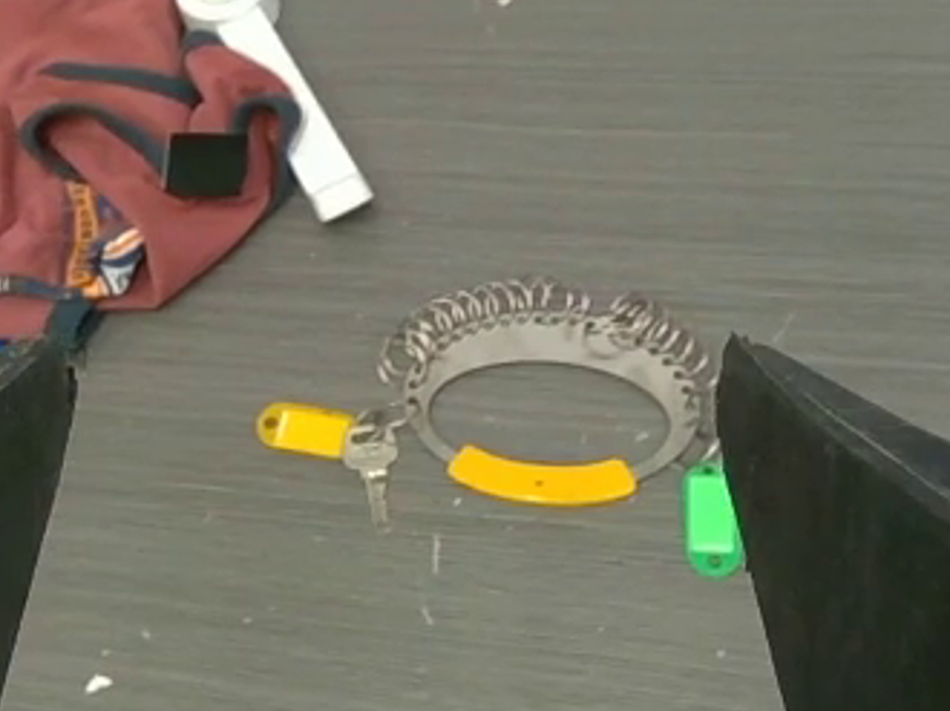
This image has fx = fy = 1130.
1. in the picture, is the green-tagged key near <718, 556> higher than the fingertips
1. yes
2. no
2
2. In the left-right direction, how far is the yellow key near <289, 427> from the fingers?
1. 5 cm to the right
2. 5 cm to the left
2
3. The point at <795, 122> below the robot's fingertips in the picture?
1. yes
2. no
2
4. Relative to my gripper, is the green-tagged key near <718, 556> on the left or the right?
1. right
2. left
1
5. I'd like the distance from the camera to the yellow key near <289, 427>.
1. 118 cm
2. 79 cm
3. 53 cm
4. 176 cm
3
